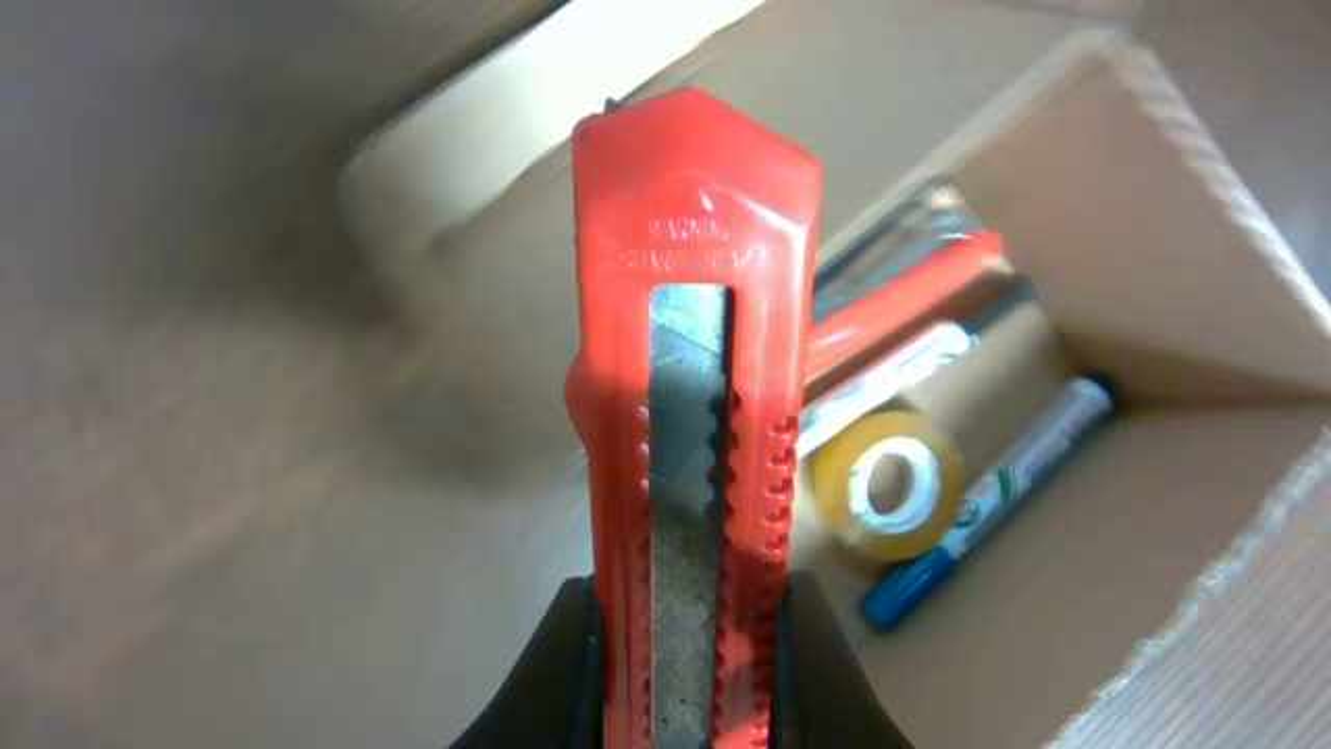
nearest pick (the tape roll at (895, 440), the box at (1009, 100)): The box.
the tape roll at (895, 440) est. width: 6 centimetres.
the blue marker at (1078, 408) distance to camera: 27 centimetres.
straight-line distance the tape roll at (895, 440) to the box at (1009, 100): 13 centimetres.
